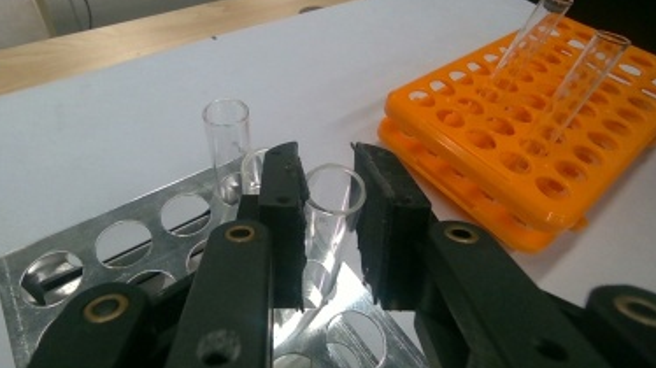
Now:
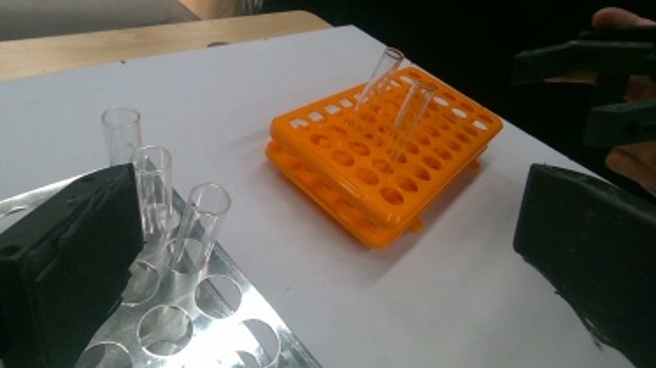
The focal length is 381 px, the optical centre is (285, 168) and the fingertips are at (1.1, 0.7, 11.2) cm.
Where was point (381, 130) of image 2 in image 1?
[526, 101]
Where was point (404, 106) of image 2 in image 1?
[575, 66]
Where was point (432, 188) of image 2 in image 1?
[607, 175]
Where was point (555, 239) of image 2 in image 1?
out of view
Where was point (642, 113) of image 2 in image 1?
out of view
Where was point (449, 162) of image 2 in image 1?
[627, 138]
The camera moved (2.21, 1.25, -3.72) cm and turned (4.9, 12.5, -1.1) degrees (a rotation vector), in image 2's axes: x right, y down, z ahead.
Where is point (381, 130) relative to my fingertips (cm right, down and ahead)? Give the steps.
In image 1: (526, 101)
Lens distortion: small
Corrected for the turn = (526, 101) rotated by (-4.9, -12.5, 1.1) degrees = (421, 143)
Parallax in x = 421 - 381 = 40 px
Pixels from centre = 421 - 285 = 136 px
Depth = (focal length · move right - pixels from centre · move ahead) / parallax = (381 · 2.21 - 136 · (-3.72)) / 40 = (842.01 - (-505.92)) / 40 = 1347.93 / 40 = 33.7 cm
Right of the camera = (x - centre x) · depth / focal length = (381 - 285) · 33.7 / 381 = 8.5 cm
Down from the camera = (y - centre y) · depth / focal length = (130 - 168) · 33.7 / 381 = -3.4 cm
Offset = (right, down, depth) - fingertips = (8.5, -3.4, 33.7) - (1.1, 0.7, 11.2) = (7.4, -4.1, 22.5) cm
Would the fingertips close on that exact spot? no
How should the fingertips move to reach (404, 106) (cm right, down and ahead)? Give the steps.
In image 1: (575, 66)
Lens distortion: small
Corrected for the turn = (575, 66) rotated by (-4.9, -12.5, 1.1) degrees = (459, 115)
Parallax in x = 459 - 404 = 55 px
Pixels from centre = 459 - 285 = 174 px
Depth = (focal length · move right - pixels from centre · move ahead) / parallax = (381 · 2.21 - 174 · (-3.72)) / 55 = (842.01 - (-647.28)) / 55 = 1489.29 / 55 = 27.1 cm
Right of the camera = (x - centre x) · depth / focal length = (404 - 285) · 27.1 / 381 = 8.5 cm
Down from the camera = (y - centre y) · depth / focal length = (106 - 168) · 27.1 / 381 = -4.4 cm
Offset = (right, down, depth) - fingertips = (8.5, -4.4, 27.1) - (1.1, 0.7, 11.2) = (7.4, -5.1, 15.9) cm
Would the fingertips close on that exact spot? no
